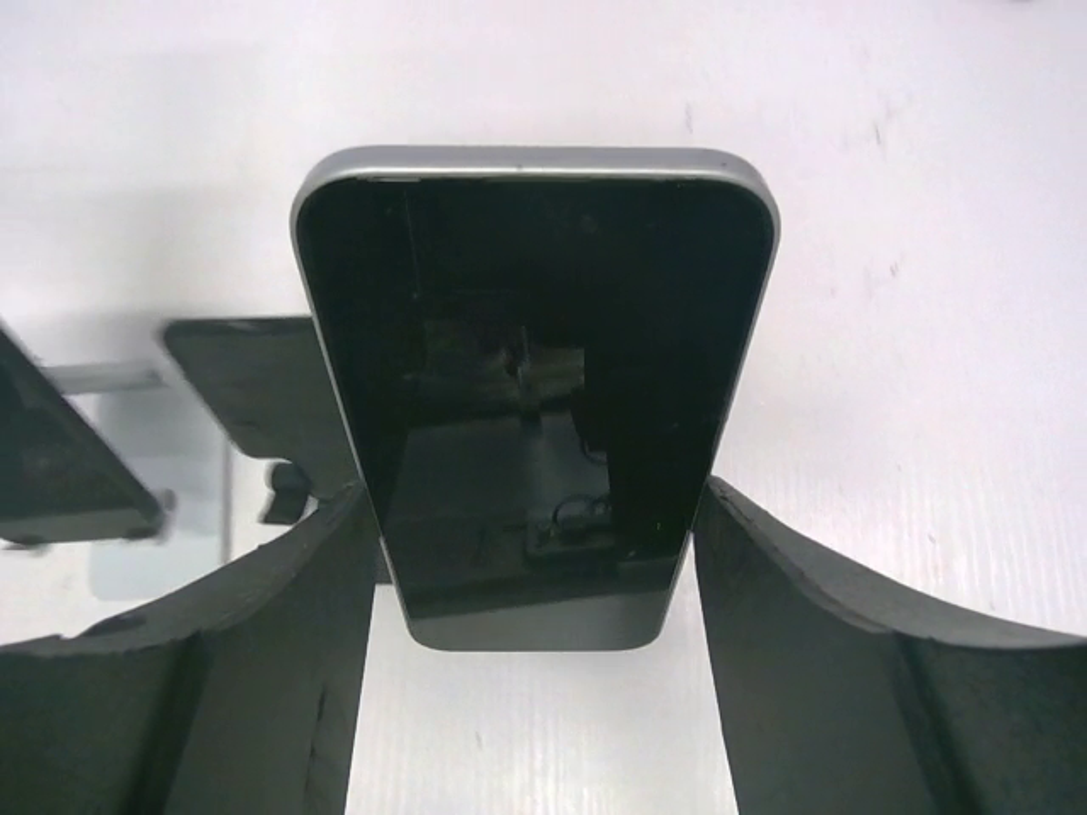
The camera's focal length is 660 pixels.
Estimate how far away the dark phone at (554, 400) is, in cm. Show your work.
Real span: about 7.0 cm
Edge pixels: (340, 400), (729, 400)
Span in pixels = 729 - 340 = 389 px
Depth = focal length * real span / span in pixels = 660 * 7.0 / 389 = 11.9 cm
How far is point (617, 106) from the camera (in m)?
0.325
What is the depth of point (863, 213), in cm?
30.3
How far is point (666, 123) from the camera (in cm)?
32.0
